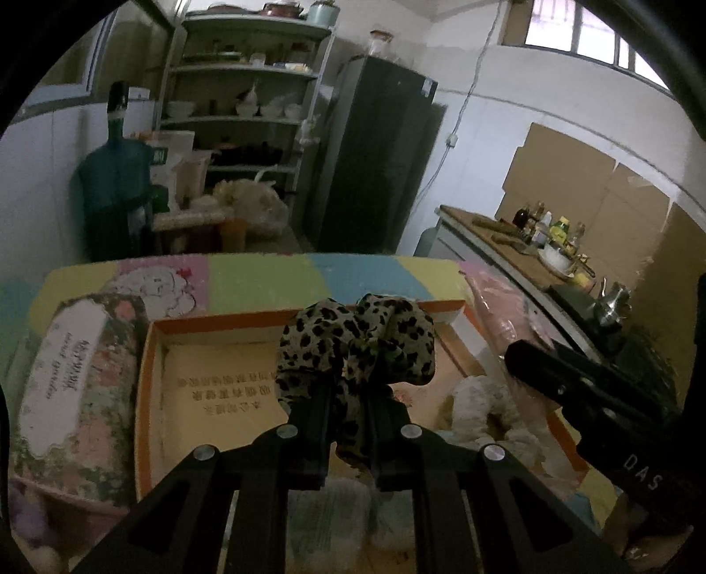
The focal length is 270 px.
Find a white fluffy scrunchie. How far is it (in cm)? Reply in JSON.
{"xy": [485, 410], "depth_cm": 18.5}
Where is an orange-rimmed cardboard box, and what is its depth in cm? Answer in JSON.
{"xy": [149, 375], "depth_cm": 13.4}
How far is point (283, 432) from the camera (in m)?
0.08
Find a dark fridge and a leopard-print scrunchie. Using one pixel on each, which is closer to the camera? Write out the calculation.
Dark fridge: pixel (379, 154), depth ≈ 160.7 cm
Leopard-print scrunchie: pixel (357, 345), depth ≈ 10.6 cm
Depths: 10.6 < 160.7
Closer to the camera: leopard-print scrunchie
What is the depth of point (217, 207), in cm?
87.7
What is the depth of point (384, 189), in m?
1.82
